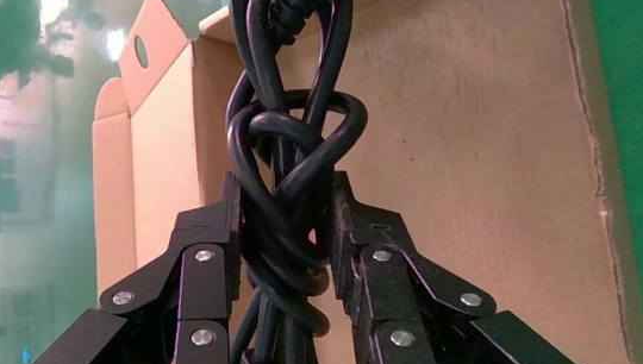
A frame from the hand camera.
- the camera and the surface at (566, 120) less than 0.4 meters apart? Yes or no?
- yes
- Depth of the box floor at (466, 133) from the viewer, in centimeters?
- around 27.5 centimeters
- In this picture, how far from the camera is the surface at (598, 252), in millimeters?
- around 239 millimeters
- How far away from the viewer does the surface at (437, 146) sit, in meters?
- around 0.284 meters
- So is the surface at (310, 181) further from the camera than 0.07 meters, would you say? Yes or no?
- yes
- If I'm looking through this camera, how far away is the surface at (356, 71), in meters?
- around 0.313 meters
